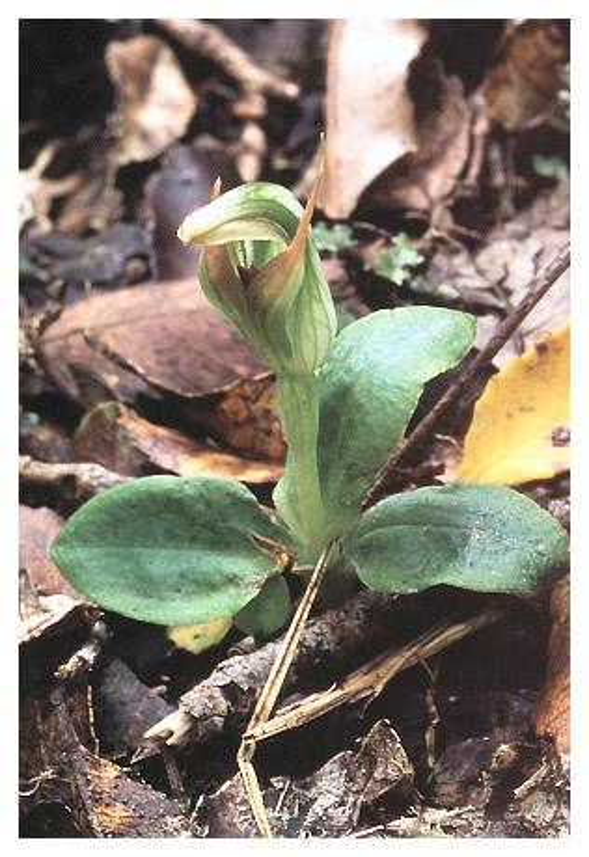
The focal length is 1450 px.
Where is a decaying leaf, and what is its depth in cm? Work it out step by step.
Pixel: (166, 362)
Opposite edges: (58, 319), (274, 407)
Apparent span = sqrt((274 - 58)^2 + (407 - 319)^2) = 233 px
Real span: about 3.4 cm
Distance = focal length * real span / apparent span = 1450 * 3.4 / 233 = 21.2 cm
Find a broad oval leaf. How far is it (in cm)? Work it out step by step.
Pixel: (377, 394)
Opposite edges: (327, 539), (425, 308)
Apparent span = sqrt((425 - 327)^2 + (539 - 308)^2) = 251 px
Real span: about 3.1 cm
Distance = focal length * real span / apparent span = 1450 * 3.1 / 251 = 17.9 cm
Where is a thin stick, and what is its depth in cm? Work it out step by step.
Pixel: (274, 692)
Opposite edges: (260, 829), (330, 543)
Apparent span = sqrt((330 - 260)^2 + (829 - 543)^2) = 294 px
Real span: about 3.5 cm
Distance = focal length * real span / apparent span = 1450 * 3.5 / 294 = 17.3 cm
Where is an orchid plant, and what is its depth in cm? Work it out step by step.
Pixel: (325, 455)
Opposite edges: (213, 641), (317, 179)
Apparent span = sqrt((317 - 213)^2 + (641 - 179)^2) = 474 px
Real span: about 5.7 cm
Distance = focal length * real span / apparent span = 1450 * 5.7 / 474 = 17.4 cm
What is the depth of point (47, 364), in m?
0.22
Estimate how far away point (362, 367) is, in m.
0.18
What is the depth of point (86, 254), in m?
0.25
